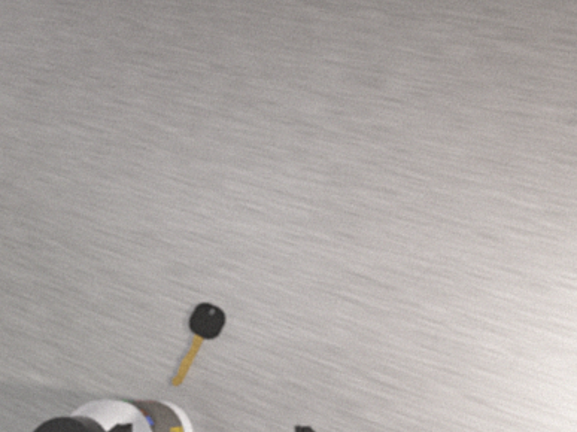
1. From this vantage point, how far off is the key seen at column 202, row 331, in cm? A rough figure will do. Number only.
28
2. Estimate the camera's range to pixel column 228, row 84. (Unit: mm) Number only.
346
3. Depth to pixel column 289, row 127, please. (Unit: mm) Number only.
328
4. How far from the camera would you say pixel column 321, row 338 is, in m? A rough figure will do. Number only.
0.27
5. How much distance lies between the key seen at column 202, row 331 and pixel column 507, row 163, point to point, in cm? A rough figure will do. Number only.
21
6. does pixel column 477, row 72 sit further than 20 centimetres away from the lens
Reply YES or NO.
YES
